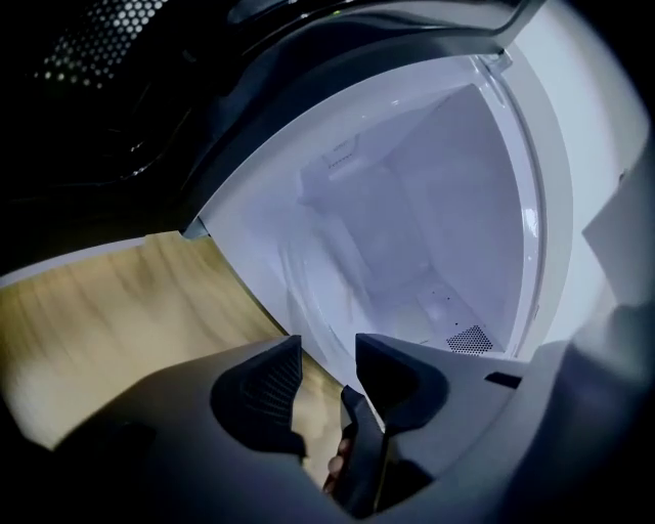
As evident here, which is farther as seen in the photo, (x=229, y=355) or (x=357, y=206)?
(x=357, y=206)

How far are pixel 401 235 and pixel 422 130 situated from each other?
0.269m

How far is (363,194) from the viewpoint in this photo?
0.344 metres

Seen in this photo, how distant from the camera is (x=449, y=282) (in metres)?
0.311

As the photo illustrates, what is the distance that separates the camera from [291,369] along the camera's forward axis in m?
0.078

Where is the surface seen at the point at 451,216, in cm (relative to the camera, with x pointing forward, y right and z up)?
(31.3, 30.4, 11.3)

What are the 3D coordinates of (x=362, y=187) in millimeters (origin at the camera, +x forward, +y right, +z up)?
(339, 81, 175)

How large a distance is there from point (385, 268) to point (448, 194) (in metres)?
0.248

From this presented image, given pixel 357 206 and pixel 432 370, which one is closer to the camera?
pixel 432 370

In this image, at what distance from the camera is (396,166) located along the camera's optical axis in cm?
31.9

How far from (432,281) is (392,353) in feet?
1.169

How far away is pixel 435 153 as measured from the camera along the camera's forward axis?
281mm

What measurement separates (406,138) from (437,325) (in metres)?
0.414

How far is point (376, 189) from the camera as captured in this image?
0.340 meters

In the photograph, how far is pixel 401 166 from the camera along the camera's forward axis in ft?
1.037

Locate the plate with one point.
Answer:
(306,291)

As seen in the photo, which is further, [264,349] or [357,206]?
[357,206]

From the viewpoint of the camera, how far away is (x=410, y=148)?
0.293m
